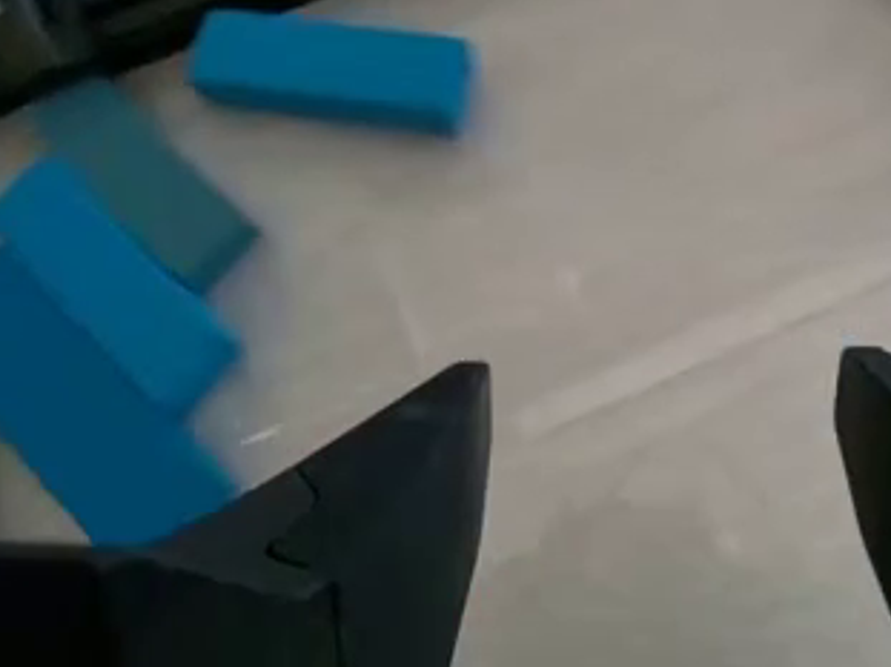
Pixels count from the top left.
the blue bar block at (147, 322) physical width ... 2.3 cm
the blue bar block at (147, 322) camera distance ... 23.0 cm
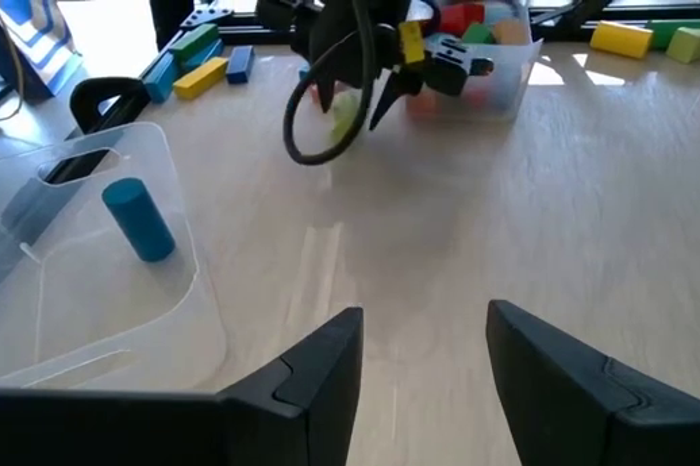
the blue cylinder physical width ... 2.9 cm
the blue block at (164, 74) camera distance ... 51.6 cm
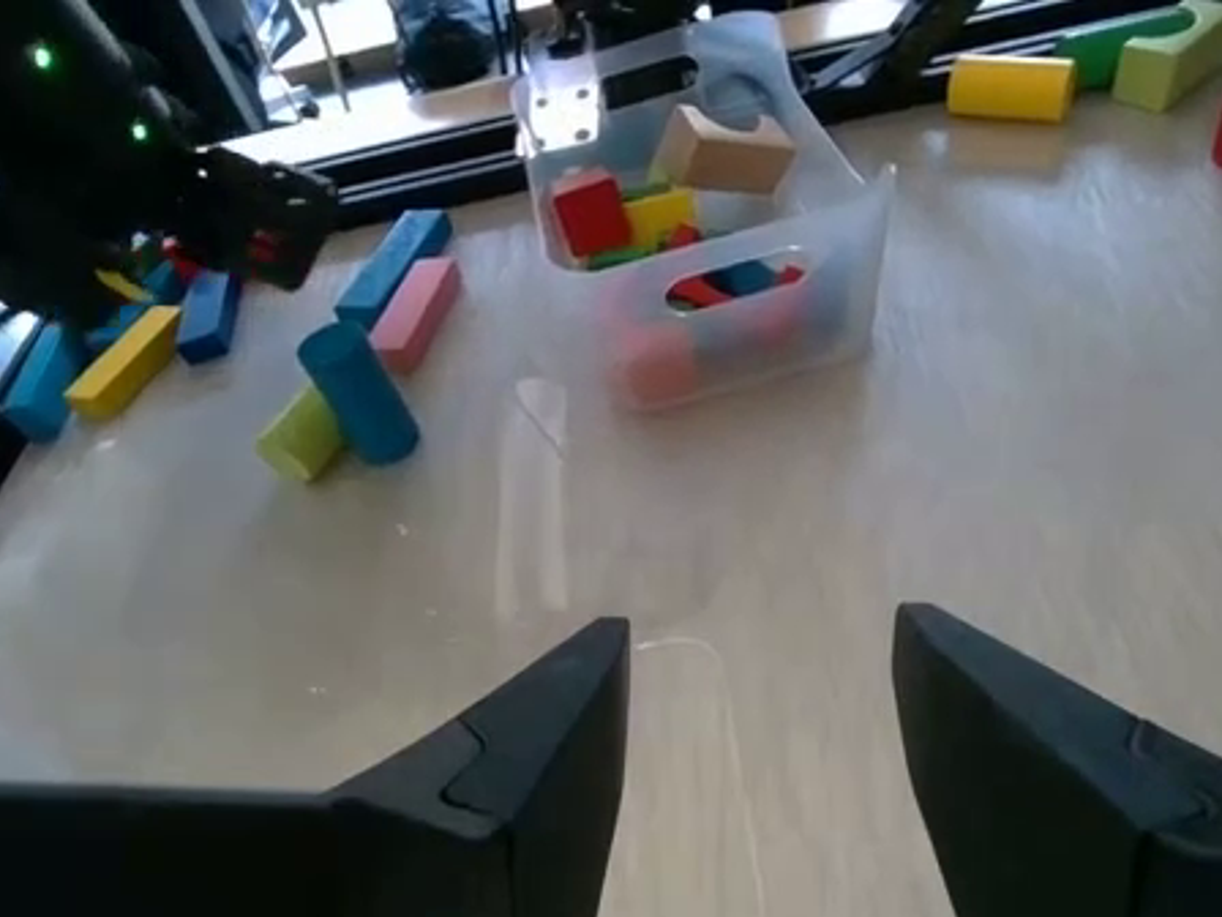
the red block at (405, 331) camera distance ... 44.0 cm
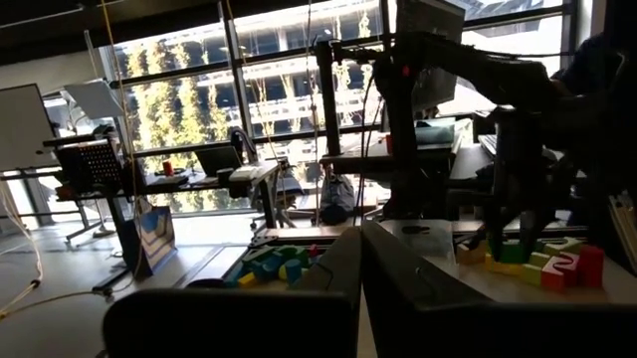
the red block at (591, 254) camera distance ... 50.0 cm
